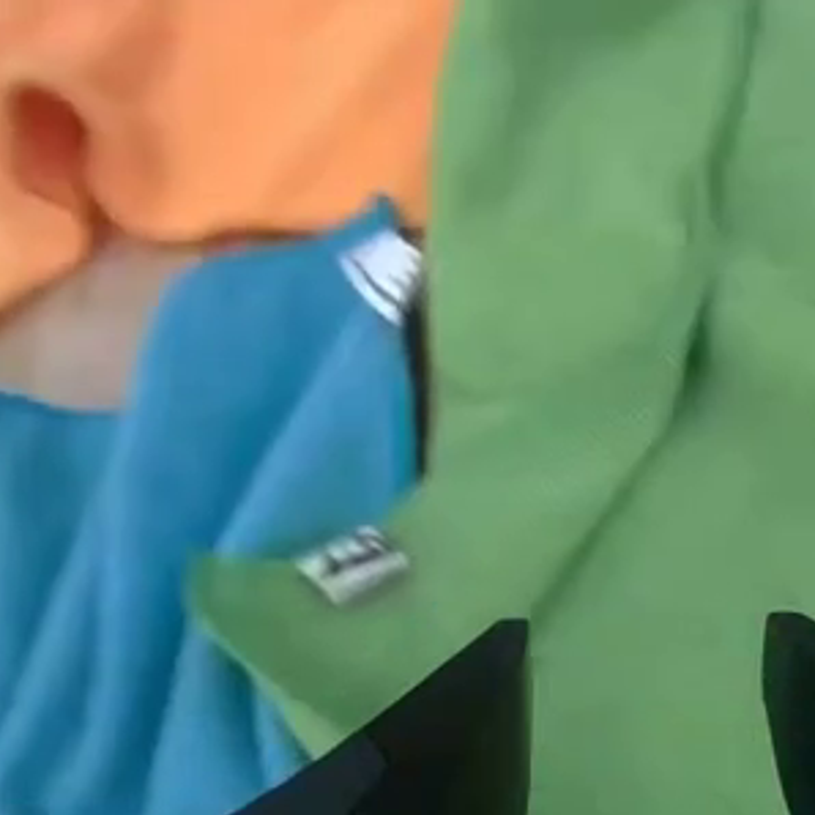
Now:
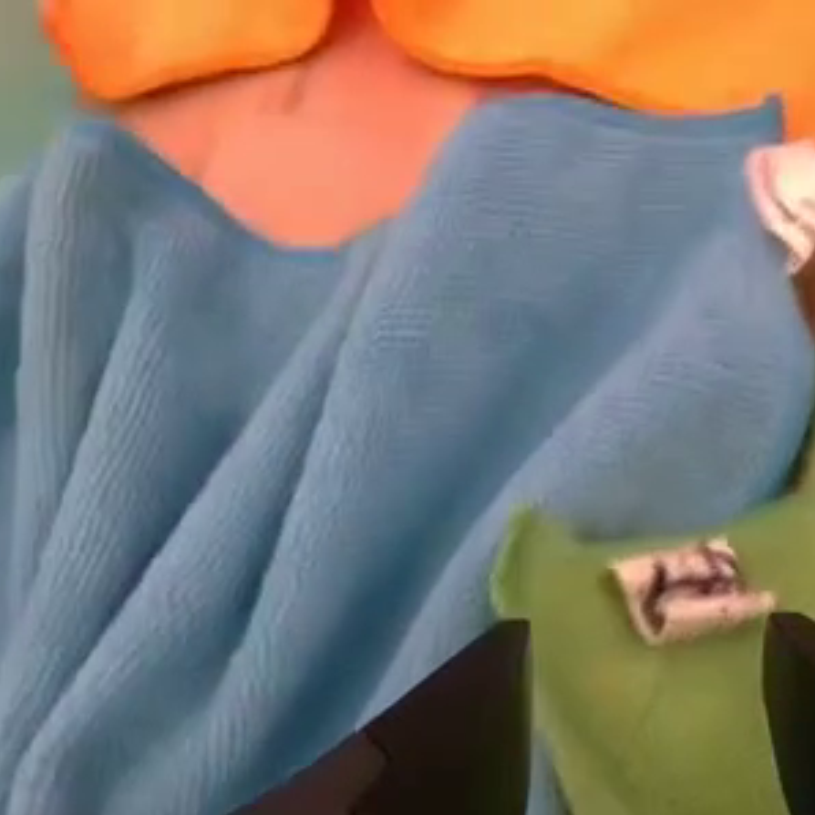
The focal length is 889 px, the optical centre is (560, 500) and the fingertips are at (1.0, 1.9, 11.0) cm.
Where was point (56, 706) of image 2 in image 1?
out of view
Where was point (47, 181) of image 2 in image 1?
out of view
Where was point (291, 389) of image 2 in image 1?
[95, 517]
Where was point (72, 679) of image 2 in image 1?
out of view
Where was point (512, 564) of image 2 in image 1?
[202, 594]
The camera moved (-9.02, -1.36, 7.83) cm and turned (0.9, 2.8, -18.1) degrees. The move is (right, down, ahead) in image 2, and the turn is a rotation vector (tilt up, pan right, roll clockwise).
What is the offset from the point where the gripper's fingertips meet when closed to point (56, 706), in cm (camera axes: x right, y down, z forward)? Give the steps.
Match in image 1: out of view, so can't triangulate
Depth by eye ≈ 14.1 cm
Right of the camera = (x - centre x) · depth / focal length = (56 - 560) · 14.1 / 889 = -8.0 cm
Down from the camera = (y - centre y) · depth / focal length = (706 - 500) · 14.1 / 889 = 3.3 cm
From the fingertips = (right, down, depth) - fingertips = (-8.0, 3.3, 14.1) - (1.0, 1.9, 11.0) = (-9.0, 1.4, 3.1) cm
Between the fingers? no
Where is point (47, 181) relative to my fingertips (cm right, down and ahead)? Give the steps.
Match in image 1: out of view, so can't triangulate
Depth by eye ≈ 17.5 cm
Right of the camera ≈ -10.2 cm
Down from the camera ≈ -6.4 cm
From the fingertips = (right, down, depth) - fingertips = (-10.2, -6.4, 17.5) - (1.0, 1.9, 11.0) = (-11.2, -8.3, 6.5) cm
Between the fingers? no
